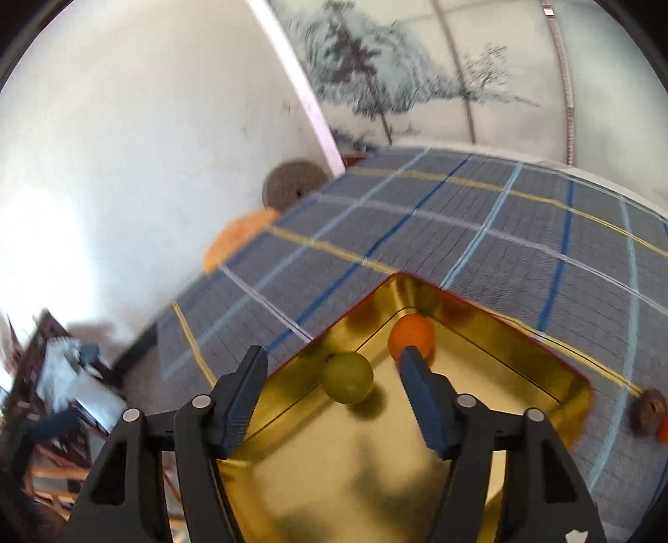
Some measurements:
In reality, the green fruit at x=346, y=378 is 0.037 m wide.
